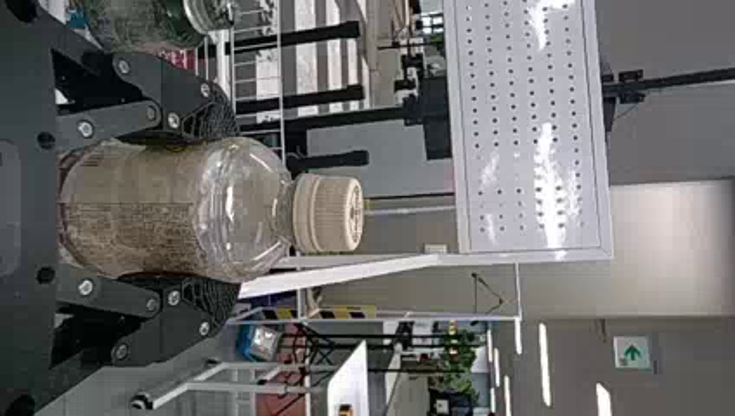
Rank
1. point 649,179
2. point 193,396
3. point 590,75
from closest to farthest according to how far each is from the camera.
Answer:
point 590,75
point 193,396
point 649,179

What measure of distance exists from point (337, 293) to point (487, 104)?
6.168 feet

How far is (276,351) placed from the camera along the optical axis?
7.544 feet

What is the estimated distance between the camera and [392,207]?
2.201 meters

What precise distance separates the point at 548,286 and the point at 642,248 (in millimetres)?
495

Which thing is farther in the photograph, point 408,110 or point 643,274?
point 643,274

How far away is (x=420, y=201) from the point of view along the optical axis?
216.9 centimetres

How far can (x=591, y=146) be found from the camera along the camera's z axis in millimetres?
477

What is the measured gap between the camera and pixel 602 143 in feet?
1.559

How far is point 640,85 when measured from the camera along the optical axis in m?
1.270

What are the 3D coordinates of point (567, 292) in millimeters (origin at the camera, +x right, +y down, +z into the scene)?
(1023, 451, 1969)

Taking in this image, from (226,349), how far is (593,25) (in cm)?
211.8

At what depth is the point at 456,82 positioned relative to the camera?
508 mm

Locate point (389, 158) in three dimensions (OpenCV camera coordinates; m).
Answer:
(0.094, -0.281, 2.217)

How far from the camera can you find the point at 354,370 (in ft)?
5.221

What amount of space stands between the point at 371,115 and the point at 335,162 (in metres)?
0.378

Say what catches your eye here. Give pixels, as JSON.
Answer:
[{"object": "clear bottle", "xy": [137, 207]}, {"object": "cream cap", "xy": [330, 212]}]

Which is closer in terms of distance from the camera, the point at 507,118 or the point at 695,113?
the point at 507,118
